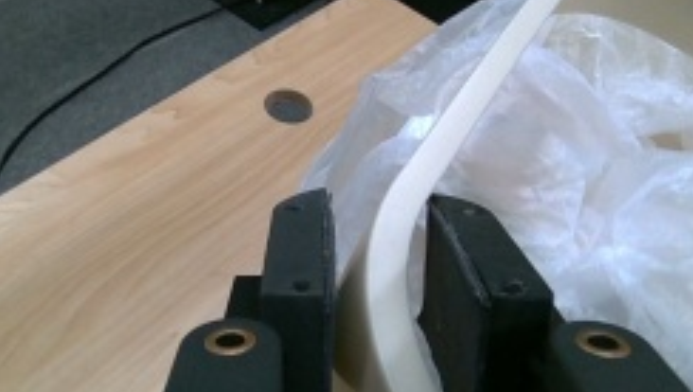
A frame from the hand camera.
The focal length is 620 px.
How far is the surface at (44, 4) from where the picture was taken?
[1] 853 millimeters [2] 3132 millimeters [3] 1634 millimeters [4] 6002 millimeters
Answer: [3] 1634 millimeters
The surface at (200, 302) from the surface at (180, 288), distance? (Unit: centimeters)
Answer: 2.0 centimeters
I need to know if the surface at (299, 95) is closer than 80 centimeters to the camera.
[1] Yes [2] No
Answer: [1] Yes
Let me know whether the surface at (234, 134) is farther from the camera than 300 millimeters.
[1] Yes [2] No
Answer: [1] Yes
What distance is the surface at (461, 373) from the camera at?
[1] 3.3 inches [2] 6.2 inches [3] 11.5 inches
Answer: [1] 3.3 inches
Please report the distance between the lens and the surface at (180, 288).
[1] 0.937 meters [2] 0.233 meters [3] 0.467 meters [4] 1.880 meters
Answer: [3] 0.467 meters
